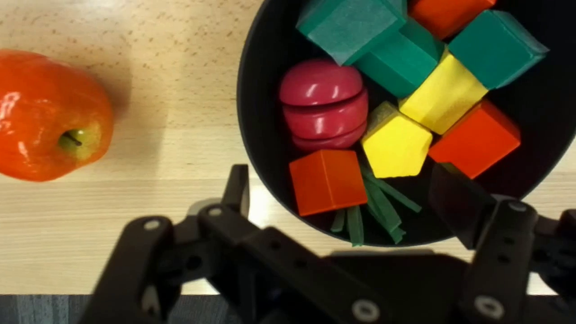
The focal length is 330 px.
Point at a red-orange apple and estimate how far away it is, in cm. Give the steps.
Location: (49, 116)
Edge pixels: (57, 62), (57, 178)
Apparent span = 178 - 62 = 116 px
Real span ≈ 6.9 cm
Depth = focal length * real span / apparent span = 330 * 6.9 / 116 = 19.6 cm
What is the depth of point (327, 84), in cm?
18.0
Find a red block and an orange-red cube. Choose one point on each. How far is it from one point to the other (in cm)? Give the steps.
Red block: pixel (477, 140), depth ≈ 19.0 cm
Orange-red cube: pixel (329, 182), depth ≈ 18.9 cm
Offset across the image ≈ 8.9 cm
Depth offset = 19.0 - 18.9 = 0.1 cm
Total distance = sqrt(offset across the image^2 + depth offset^2) = sqrt(8.9^2 + 0.1^2) = 8.9 cm
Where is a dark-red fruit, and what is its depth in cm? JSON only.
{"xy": [323, 100], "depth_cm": 18.3}
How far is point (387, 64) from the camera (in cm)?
18.3
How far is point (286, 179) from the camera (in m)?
0.206
